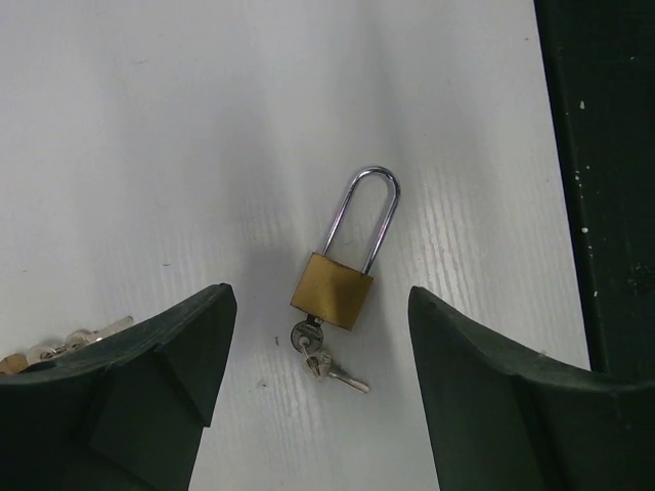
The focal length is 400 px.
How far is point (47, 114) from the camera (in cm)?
18.3
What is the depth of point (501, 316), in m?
0.19
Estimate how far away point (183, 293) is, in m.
0.19
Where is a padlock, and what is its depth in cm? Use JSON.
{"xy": [331, 291], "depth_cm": 17.5}
